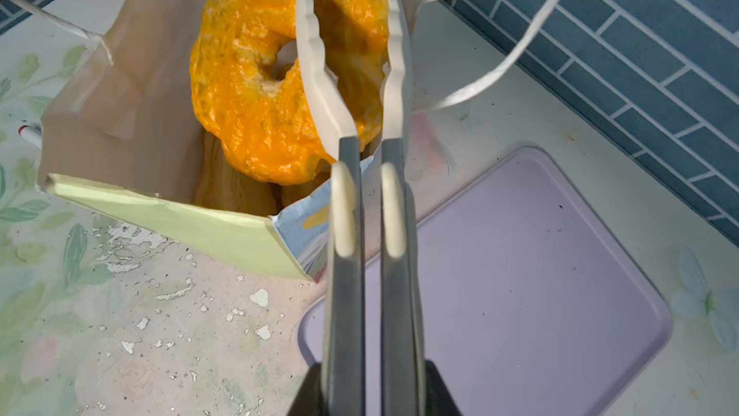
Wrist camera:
(1) Hand placement for shoving the ridged orange-yellow roll toward the gripper: right or left side of it, from the camera's view?
Solution: left
(2) To remove the ridged orange-yellow roll from the shot by discarding one half, right or left, which half goes?
Solution: left
